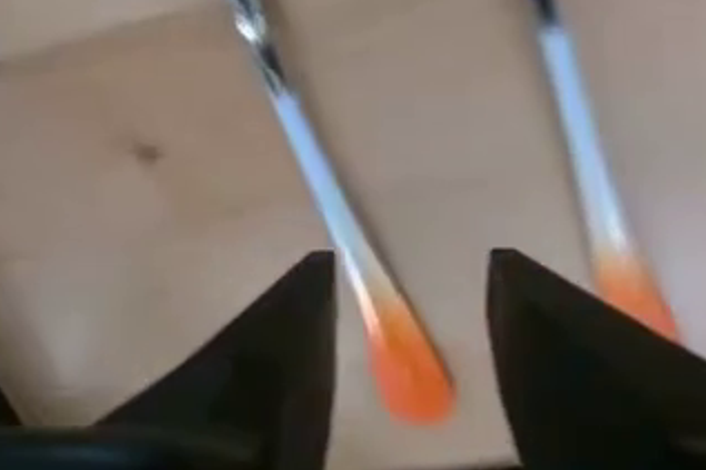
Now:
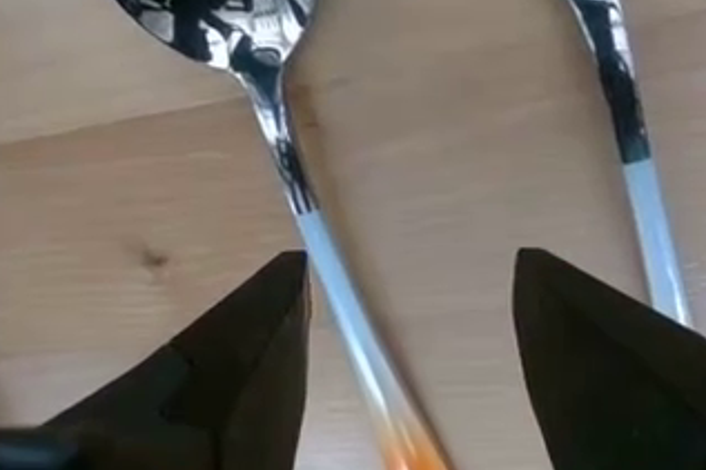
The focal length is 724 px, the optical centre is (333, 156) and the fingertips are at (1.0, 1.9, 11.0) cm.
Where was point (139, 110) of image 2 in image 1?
[127, 16]
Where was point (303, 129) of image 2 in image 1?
[276, 23]
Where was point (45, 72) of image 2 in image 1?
out of view
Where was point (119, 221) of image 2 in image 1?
[114, 120]
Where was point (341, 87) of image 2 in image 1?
out of view
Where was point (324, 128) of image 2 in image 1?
[293, 21]
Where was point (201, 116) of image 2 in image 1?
[184, 18]
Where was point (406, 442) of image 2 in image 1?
[377, 297]
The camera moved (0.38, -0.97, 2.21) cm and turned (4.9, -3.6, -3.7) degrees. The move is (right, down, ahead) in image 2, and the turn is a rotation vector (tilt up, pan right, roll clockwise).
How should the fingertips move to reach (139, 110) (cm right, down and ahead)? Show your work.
Same point in image 1: (127, 16)
Lens distortion: small
Corrected for the turn = (127, 16) rotated by (-4.9, 3.6, 3.7) degrees = (185, 70)
Disparity in x = 185 − 139 = 46 px
Pixels from centre = 185 − 333 = -148 px
Depth = (focal length × move right − pixels from centre × move ahead) / disparity = (724 × 0.38 − (-148) × 2.21) / 46 = (275.12 − (-327.08)) / 46 = 602.2 / 46 = 13.1 cm
Right of the camera = (x − centre x) × depth / focal length = (139 − 333) × 13.1 / 724 = -3.5 cm
Down from the camera = (y − centre y) × depth / focal length = (110 − 156) × 13.1 / 724 = -0.8 cm
From the fingertips = (right, down, depth) − fingertips = (-3.5, -0.8, 13.1) − (1.0, 1.9, 11.0) = (-4.5, -2.7, 2.1) cm
Would the fingertips close on that exact spot? no
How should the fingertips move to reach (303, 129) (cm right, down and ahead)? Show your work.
Same point in image 1: (276, 23)
Lens distortion: small
Corrected for the turn = (276, 23) rotated by (-4.9, 3.6, 3.7) degrees = (329, 85)
Disparity in y = 85 − 129 = -44 px
Pixels from centre = 85 − 156 = -71 px
Depth = (focal length × move down − pixels from centre × move ahead) / disparity = (724 × (-0.97) − (-71) × 2.21) / (-44) = (-702.28 − (-156.91)) / (-44) = -545.37 / (-44) = 12.4 cm
Right of the camera = (x − centre x) × depth / focal length = (303 − 333) × 12.4 / 724 = -0.5 cm
Down from the camera = (y − centre y) × depth / focal length = (129 − 156) × 12.4 / 724 = -0.5 cm
From the fingertips = (right, down, depth) − fingertips = (-0.5, -0.5, 12.4) − (1.0, 1.9, 11.0) = (-1.5, -2.4, 1.4) cm
Would the fingertips close on that exact spot? no
